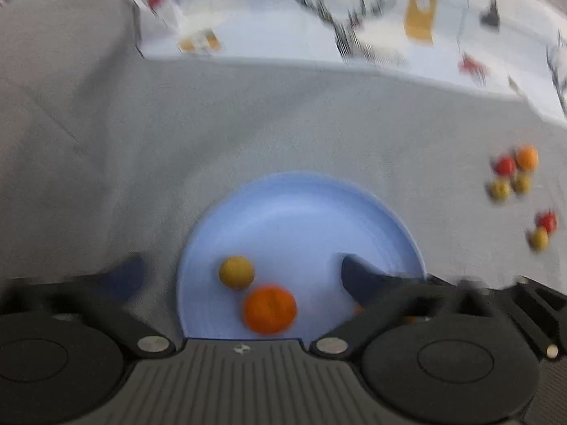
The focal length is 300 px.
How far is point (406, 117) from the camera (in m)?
0.344
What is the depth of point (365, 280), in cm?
11.1
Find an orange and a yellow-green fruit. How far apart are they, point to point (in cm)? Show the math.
Orange: pixel (269, 309), depth ≈ 19.2 cm
Yellow-green fruit: pixel (236, 271), depth ≈ 21.3 cm
Gap across the image ≈ 3.1 cm
Depth gap = 21.3 - 19.2 = 2.1 cm
Straight-line distance = √(gap across the image² + depth gap²) = √(3.1² + 2.1²) = 3.7 cm
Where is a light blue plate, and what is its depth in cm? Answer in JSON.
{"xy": [294, 219], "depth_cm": 25.4}
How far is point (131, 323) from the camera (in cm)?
6.7
